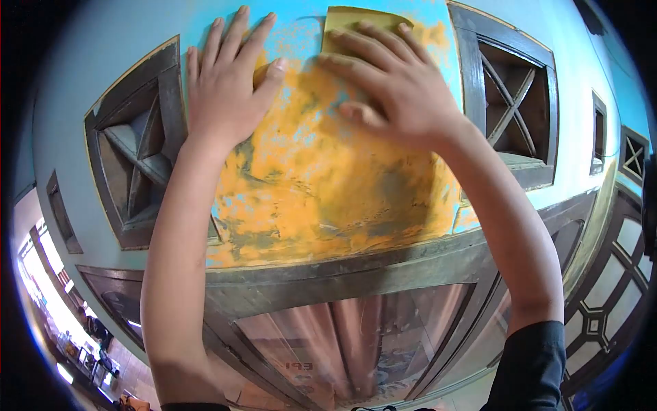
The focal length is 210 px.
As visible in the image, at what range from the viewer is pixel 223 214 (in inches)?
10.10

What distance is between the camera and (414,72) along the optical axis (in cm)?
17.2

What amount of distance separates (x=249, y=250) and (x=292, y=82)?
231 millimetres

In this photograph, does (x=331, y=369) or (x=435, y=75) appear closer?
(x=435, y=75)

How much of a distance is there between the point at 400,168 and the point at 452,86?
5.21 inches

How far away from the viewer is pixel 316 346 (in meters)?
0.756

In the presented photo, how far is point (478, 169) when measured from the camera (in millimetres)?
176

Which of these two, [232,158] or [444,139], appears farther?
[232,158]

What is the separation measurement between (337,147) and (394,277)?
244 mm

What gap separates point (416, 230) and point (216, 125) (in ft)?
0.943

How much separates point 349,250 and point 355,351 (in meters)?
0.812

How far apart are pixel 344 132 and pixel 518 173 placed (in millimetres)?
325

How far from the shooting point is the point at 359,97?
211mm

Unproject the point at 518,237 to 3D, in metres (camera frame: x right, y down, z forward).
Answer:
(0.191, 0.032, 0.158)

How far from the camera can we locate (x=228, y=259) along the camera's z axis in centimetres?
28.7

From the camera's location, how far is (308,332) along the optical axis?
0.687m

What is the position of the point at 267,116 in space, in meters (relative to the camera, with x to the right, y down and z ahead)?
(-0.078, -0.101, 0.211)

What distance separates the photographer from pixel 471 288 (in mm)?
401

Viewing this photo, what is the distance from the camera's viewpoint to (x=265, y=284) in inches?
12.71

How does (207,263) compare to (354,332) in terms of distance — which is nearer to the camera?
(207,263)

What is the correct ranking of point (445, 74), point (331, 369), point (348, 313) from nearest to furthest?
point (445, 74)
point (348, 313)
point (331, 369)

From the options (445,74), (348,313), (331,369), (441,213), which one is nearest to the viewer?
(445,74)

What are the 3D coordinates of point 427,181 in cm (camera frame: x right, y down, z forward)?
(12.0, -3.4, 26.0)
